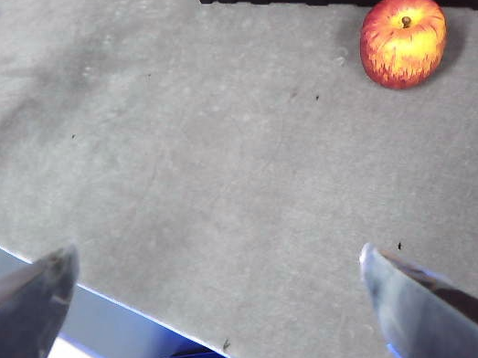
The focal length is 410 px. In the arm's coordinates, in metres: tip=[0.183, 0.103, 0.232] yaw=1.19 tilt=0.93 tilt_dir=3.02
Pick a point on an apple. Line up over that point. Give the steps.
Apple: pixel (403, 40)
Where the gripper would land: (315, 346)
Gap right in the picture ≈ 0.102 m
Gap up in the picture ≈ 0.220 m
Picture right, in the arm's axes = (cos(yaw), sin(yaw)) = (cos(1.19), sin(1.19)) = (0.372, 0.928)
Picture up, in the arm's axes = (-sin(yaw), cos(yaw)) = (-0.928, 0.372)
Move = gap right × picture right + gap up × picture up = 0.102 × (0.372, 0.928) + 0.220 × (-0.928, 0.372) = (-0.166, 0.176) m
Goal = tip + move = (0.183, 0.103) + (-0.166, 0.176) = (0.017, 0.279) m
Distance to move = √((-0.166)² + 0.176²) = 0.242 m
Lined up before moving (within 0.02 m)? 0.242 ≥ 0.02, so no
